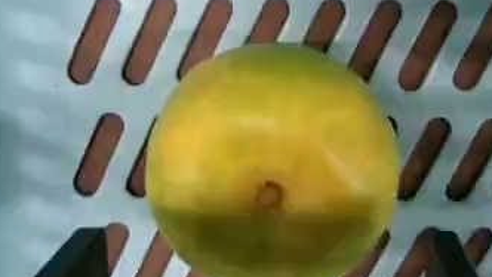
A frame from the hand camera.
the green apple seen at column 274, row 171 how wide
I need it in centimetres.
7.9 centimetres, roughly.
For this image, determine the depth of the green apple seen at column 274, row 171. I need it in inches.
It's about 6.6 inches away.
